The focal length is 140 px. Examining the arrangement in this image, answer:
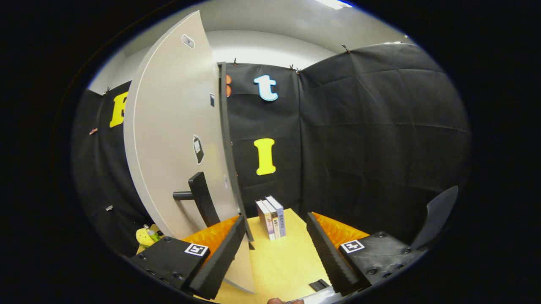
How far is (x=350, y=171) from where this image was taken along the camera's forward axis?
838 millimetres

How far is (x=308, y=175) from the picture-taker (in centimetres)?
111.1

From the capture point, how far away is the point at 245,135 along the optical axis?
3.159 ft

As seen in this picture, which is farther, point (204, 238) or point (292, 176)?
point (292, 176)

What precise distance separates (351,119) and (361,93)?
215 mm

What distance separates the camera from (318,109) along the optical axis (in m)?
0.957

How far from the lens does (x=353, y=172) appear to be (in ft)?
2.672

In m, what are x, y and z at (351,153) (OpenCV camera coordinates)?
(0.516, -0.027, 0.811)

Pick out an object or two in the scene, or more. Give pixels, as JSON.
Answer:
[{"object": "pale wooden table", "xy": [287, 261]}, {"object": "small bottle", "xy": [154, 236]}, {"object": "dark bar handle", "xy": [200, 198]}, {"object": "shoe cabinet door", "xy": [177, 139]}, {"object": "dark curved panel", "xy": [439, 215]}]

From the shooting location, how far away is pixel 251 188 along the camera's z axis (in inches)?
40.94

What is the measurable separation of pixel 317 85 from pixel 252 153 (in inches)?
30.98

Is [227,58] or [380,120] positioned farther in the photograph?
[227,58]

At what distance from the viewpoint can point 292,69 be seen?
100.0 cm

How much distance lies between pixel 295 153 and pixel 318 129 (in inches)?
11.55

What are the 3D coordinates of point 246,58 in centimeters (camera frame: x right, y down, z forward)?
(-23.1, -97.6, 87.5)

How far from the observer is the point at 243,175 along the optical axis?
100.4 cm

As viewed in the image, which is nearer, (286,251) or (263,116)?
(286,251)

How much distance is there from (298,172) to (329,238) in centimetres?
108.2
